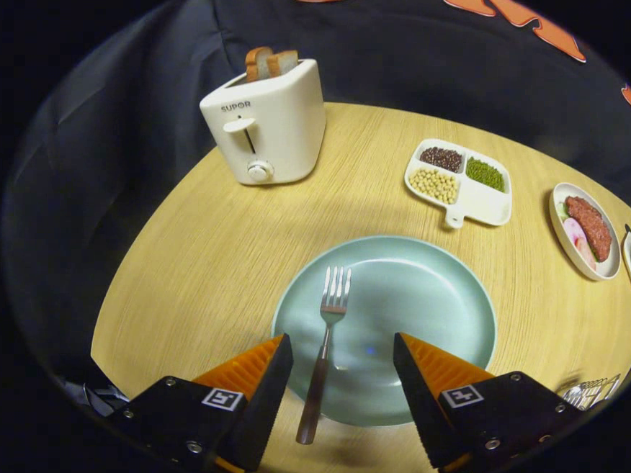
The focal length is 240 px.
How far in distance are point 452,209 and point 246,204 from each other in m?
0.27

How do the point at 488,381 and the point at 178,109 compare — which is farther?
the point at 178,109

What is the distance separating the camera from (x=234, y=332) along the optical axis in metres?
0.22

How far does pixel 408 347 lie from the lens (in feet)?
0.38

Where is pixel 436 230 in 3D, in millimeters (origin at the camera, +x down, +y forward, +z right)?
(-10, 258, 145)

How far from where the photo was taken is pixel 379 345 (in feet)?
0.62

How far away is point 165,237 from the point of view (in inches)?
11.99

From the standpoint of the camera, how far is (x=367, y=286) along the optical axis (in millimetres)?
222

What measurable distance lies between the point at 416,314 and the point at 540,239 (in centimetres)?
23.4

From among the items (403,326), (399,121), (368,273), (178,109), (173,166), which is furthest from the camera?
(173,166)

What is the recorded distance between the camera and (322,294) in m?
0.22

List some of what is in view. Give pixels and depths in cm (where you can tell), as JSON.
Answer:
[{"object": "wire cutlery holder", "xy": [591, 392]}, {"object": "green plate", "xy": [430, 298], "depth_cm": 20.4}, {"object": "fork", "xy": [323, 356], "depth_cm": 17.0}]

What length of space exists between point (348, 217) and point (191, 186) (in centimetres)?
27.9

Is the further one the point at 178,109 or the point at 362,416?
the point at 178,109

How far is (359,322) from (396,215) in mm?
155

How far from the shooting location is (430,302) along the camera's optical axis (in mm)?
202

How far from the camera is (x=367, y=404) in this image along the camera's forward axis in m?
0.15

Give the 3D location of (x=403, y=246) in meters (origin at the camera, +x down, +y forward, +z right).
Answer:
(0.011, 0.225, 0.087)
